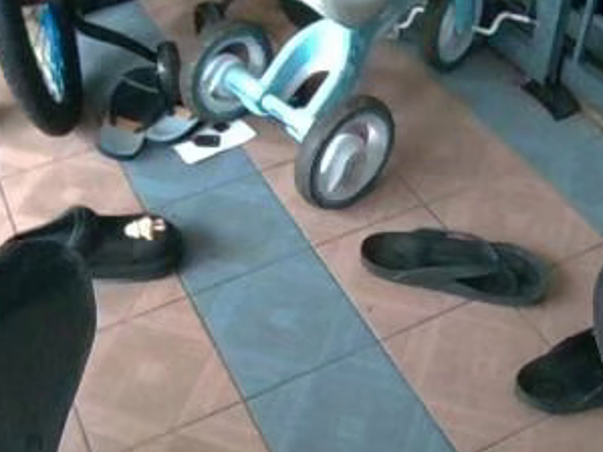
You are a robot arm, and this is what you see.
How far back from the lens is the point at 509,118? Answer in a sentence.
In camera coordinates, the point at 509,118 has a depth of 1.30 meters.
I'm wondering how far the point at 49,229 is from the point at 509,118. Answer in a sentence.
A string stretched from the point at 509,118 to the point at 49,229 would measure 0.72 meters.
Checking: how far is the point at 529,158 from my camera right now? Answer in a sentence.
The point at 529,158 sits 1.23 meters from the camera.
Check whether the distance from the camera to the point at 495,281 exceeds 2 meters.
No
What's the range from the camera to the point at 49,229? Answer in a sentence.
The distance between the lens and the point at 49,229 is 1.13 meters.
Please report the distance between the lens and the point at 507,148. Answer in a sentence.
Relative to the camera, the point at 507,148 sits at a depth of 1.25 meters.
